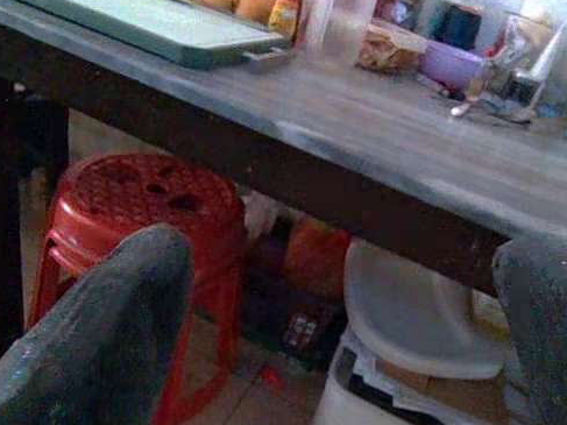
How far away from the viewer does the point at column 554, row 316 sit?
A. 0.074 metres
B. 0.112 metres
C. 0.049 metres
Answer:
A
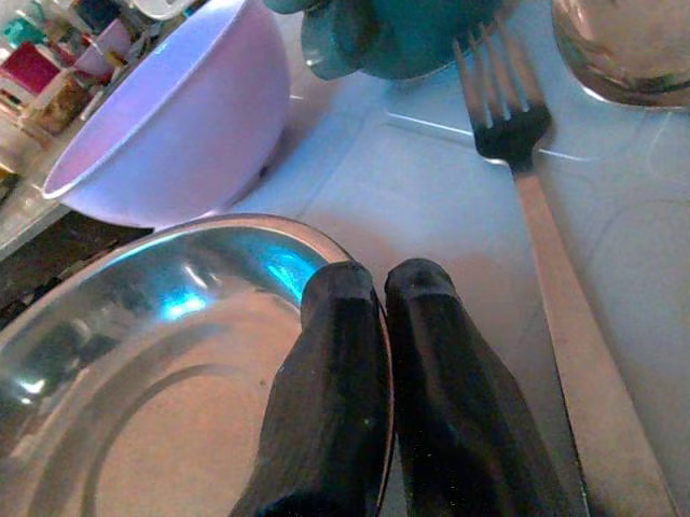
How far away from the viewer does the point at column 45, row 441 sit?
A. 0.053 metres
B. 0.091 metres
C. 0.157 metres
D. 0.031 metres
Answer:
C
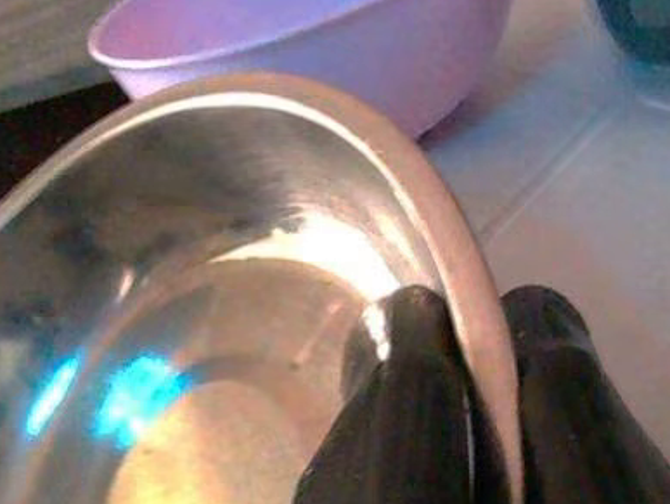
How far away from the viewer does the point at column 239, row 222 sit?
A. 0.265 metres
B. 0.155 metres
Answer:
B
